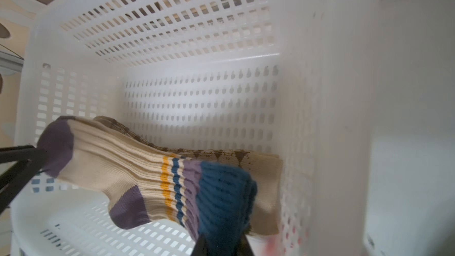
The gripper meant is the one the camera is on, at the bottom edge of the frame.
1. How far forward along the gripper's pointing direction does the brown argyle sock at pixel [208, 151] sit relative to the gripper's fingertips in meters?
Approx. 0.11 m.
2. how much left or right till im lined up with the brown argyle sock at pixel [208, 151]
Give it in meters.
Around 0.01 m left.
